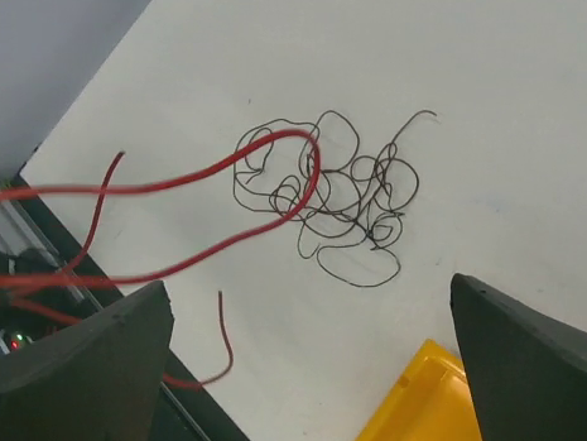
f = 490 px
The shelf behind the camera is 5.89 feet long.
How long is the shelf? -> 5.89 feet
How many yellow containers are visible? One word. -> One
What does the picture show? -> A tangle of thin dark string lies on a pale surface, with red cords on the left, a yellow container at the bottom and dark gripper fingers at the edges.
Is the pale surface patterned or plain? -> It is mostly plain, with a few small specks.
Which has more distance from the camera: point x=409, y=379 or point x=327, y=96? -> Point x=327, y=96
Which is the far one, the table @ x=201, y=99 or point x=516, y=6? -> The table @ x=201, y=99
